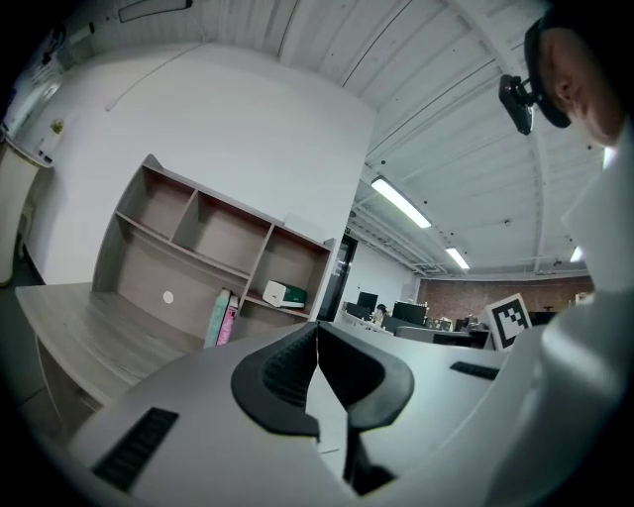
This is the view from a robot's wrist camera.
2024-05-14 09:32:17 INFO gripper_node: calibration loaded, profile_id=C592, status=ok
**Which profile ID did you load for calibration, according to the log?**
The calibration profile ID in the log is C592.

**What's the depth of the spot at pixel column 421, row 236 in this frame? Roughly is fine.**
295cm

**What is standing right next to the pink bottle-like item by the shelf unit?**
A teal bottle-like item is standing right next to it.

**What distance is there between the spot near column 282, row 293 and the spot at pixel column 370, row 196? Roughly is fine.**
229cm

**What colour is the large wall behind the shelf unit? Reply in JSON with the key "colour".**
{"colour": "white"}

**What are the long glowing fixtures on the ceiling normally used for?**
They are normally used to light up the room.

